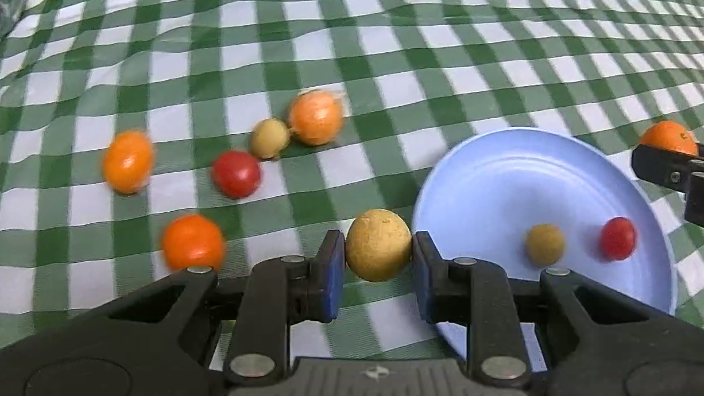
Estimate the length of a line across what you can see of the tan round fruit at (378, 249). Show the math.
Real size ≈ 2.6 cm
Opposite edges: (378, 209), (378, 281)
Size in pixels = 281 - 209 = 72 px
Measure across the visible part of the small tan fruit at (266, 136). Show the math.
Real size ≈ 2.5 cm
Opposite edges: (255, 126), (281, 150)
Size in pixels = √((281 - 255)² + (150 - 126)²) = 35 px
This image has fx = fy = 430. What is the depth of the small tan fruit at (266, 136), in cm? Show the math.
Depth = focal length × real size / size in pixels = 430 × 2.5 / 35 = 30.7 cm
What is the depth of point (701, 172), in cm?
15.0
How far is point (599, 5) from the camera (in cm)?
51.2
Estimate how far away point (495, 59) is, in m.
0.393
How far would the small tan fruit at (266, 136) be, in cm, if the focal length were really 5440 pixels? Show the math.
Depth = focal length × real size / size in pixels = 5440 × 2.5 / 35 = 388.6 cm
